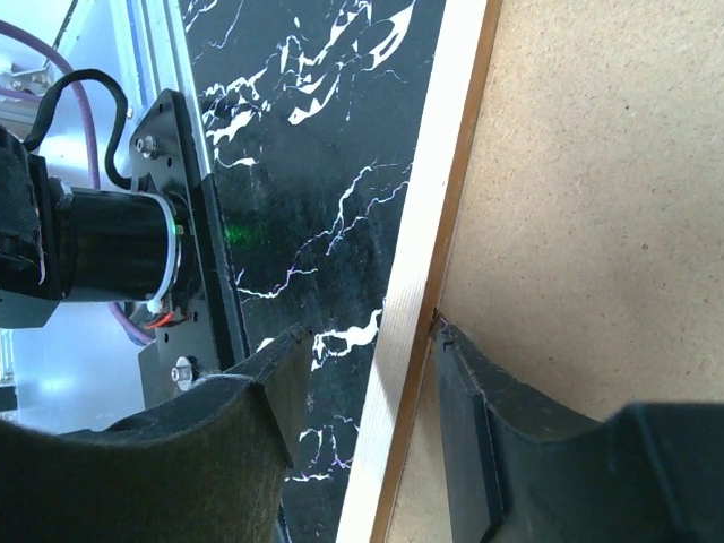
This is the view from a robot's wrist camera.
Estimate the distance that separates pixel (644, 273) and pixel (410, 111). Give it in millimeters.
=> 103 millimeters.
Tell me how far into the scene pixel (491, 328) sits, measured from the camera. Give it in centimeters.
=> 14.4 centimeters.
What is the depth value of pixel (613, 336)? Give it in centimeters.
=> 11.7 centimeters.
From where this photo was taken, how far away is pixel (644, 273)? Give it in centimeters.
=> 11.2 centimeters.
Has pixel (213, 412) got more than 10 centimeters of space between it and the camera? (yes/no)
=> No.
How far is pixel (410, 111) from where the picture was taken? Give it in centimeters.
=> 18.1 centimeters.
